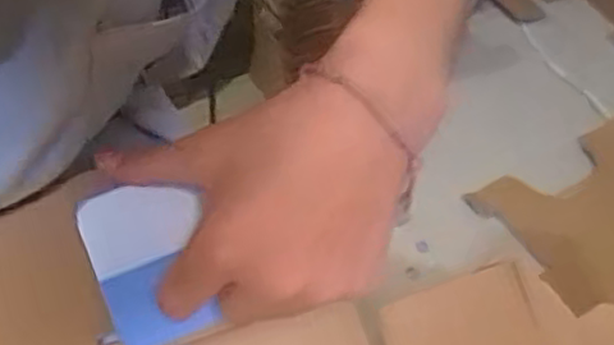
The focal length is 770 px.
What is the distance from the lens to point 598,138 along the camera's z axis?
1.092 m

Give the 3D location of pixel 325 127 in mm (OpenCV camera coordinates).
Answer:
(7, -17, 297)

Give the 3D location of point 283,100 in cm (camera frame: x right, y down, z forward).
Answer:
(-1.0, -2.9, 30.6)

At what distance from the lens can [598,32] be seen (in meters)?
1.222

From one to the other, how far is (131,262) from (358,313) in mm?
121

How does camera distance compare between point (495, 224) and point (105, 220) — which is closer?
point (105, 220)

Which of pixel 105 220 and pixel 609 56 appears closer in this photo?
pixel 105 220

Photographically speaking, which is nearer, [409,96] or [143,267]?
[409,96]

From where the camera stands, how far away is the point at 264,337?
387 millimetres

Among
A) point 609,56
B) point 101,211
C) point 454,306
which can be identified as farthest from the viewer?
point 609,56

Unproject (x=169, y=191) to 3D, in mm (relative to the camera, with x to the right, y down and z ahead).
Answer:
(-61, 8, 338)

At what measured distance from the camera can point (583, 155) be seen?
106.7cm

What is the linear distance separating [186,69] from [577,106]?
0.833m

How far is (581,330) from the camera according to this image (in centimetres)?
40.5

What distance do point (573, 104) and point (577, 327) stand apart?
2.576 ft

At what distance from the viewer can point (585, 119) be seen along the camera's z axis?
1115 mm

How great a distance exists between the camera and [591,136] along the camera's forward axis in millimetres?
1096

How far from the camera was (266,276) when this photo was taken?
0.296 metres

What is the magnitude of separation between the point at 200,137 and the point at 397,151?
0.082m

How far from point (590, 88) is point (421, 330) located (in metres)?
0.870

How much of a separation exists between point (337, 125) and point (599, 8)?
107.5 centimetres

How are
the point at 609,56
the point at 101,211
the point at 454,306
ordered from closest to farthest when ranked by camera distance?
1. the point at 101,211
2. the point at 454,306
3. the point at 609,56

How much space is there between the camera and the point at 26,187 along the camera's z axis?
0.318 metres
